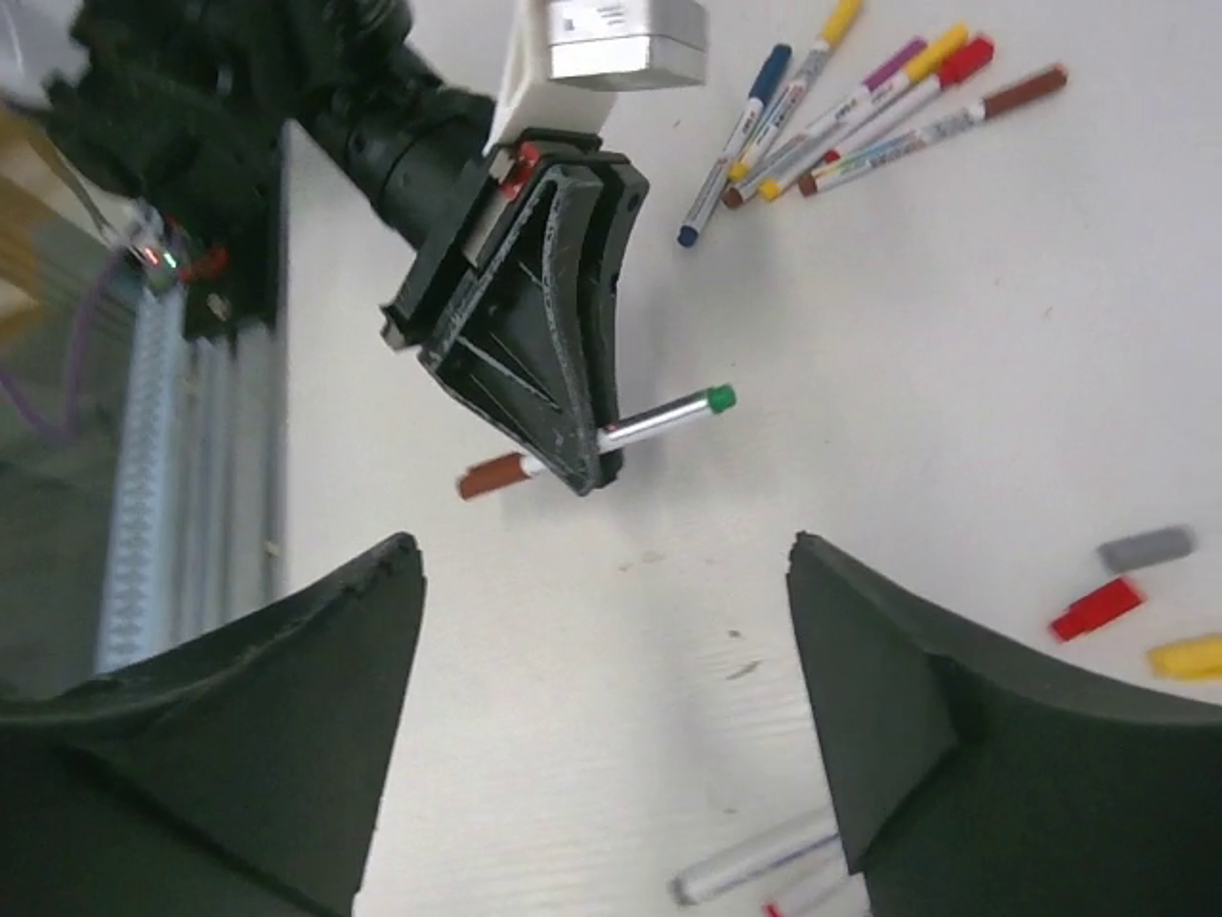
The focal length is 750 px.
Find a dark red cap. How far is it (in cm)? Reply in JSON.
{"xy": [974, 56], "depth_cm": 39.3}
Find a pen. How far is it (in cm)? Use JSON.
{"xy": [697, 218], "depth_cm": 40.7}
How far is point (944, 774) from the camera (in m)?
0.09
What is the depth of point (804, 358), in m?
0.37
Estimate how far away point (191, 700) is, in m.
0.07
